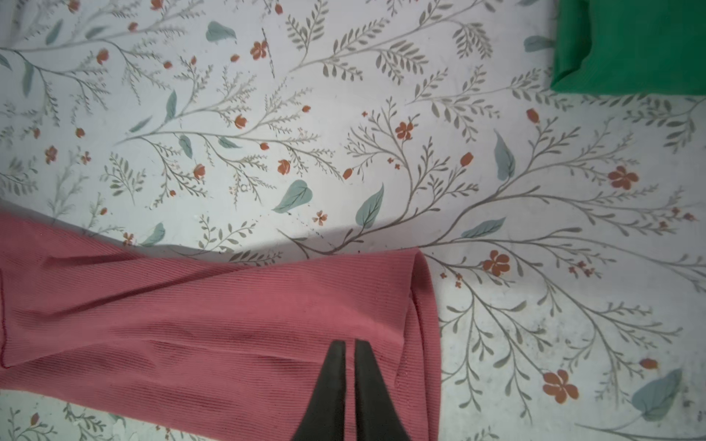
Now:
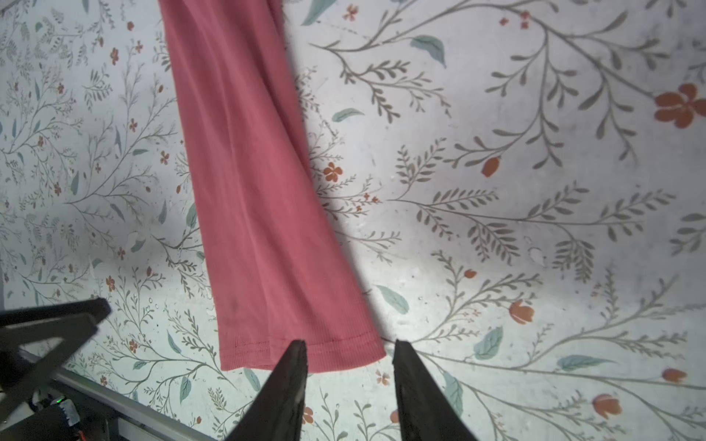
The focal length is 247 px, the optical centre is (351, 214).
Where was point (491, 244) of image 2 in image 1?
out of view
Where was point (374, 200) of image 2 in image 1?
hidden
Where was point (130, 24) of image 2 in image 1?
[80, 131]
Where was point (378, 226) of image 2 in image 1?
hidden
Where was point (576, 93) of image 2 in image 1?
[492, 352]
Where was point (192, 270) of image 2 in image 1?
[98, 431]
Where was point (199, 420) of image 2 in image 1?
out of view
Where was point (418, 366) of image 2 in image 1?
on the gripper
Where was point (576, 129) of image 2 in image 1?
[491, 382]
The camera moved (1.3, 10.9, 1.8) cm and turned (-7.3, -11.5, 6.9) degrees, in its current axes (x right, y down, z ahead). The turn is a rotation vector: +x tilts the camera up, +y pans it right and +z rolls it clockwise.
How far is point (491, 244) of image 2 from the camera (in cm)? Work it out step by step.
Match in image 1: out of view, so can't triangulate
Estimated depth ≈ 14.5 cm
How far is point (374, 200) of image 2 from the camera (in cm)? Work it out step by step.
Match in image 1: hidden, so can't triangulate
Estimated depth ≈ 17.0 cm
